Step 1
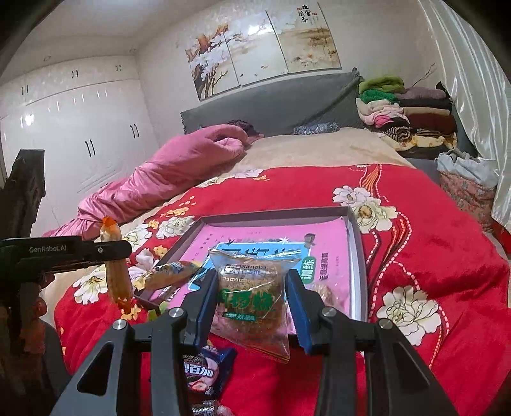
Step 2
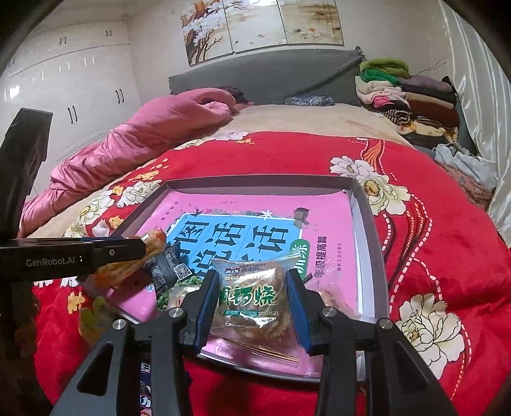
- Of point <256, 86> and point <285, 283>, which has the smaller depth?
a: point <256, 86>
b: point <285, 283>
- b
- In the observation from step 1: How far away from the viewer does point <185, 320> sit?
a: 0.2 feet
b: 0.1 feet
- a
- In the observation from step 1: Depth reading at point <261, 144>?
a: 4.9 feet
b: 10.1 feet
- a
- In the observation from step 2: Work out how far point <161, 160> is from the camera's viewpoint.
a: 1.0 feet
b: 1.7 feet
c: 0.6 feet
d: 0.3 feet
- b
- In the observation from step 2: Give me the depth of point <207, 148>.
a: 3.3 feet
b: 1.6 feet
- b
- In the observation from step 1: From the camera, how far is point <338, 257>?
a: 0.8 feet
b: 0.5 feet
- a
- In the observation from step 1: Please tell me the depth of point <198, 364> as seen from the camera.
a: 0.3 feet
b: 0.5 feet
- b
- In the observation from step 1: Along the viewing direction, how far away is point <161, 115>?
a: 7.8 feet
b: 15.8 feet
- a
